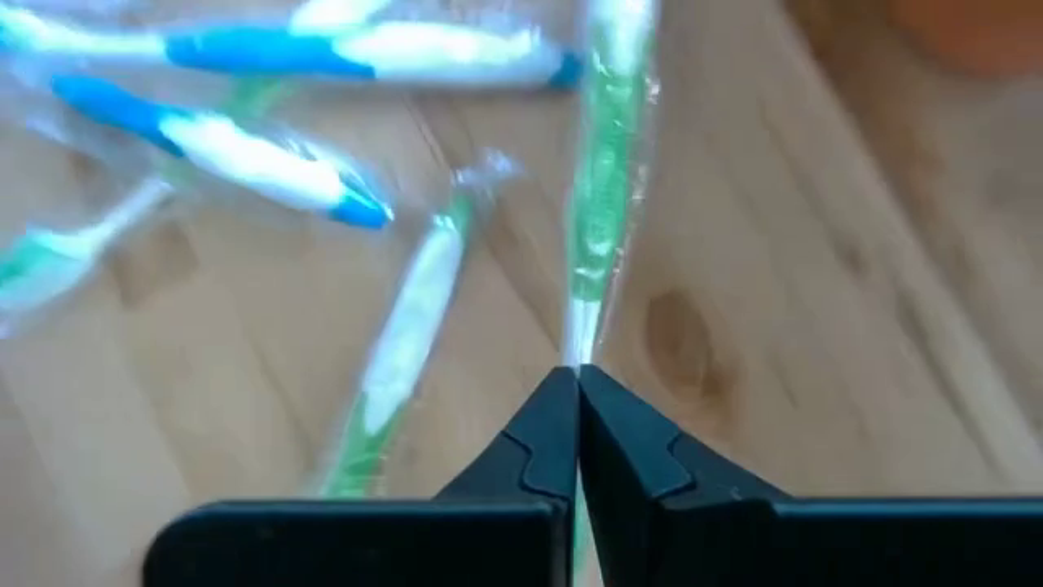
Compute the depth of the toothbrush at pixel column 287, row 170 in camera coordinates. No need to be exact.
Maybe 14 cm.
